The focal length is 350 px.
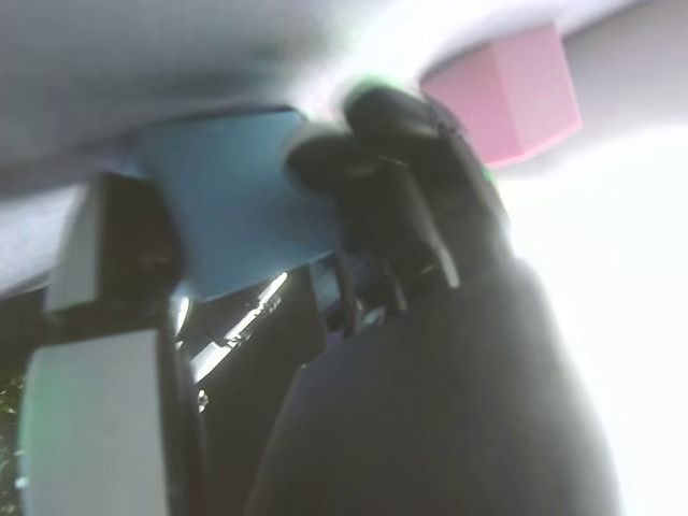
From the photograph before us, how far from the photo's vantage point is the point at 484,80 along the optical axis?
20.9 centimetres
